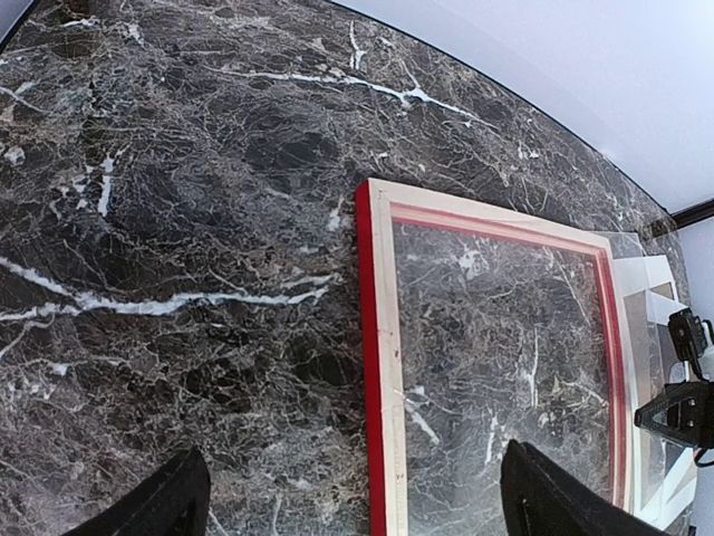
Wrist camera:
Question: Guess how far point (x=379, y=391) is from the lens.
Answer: roughly 21.6 cm

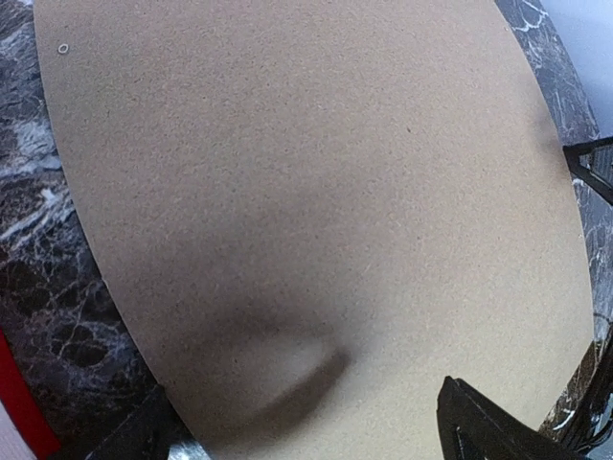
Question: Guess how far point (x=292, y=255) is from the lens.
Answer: roughly 11.5 cm

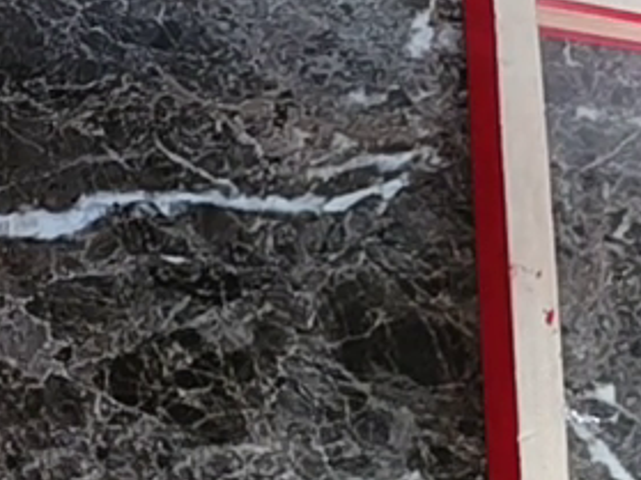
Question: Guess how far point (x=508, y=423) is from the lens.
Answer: roughly 21.5 cm

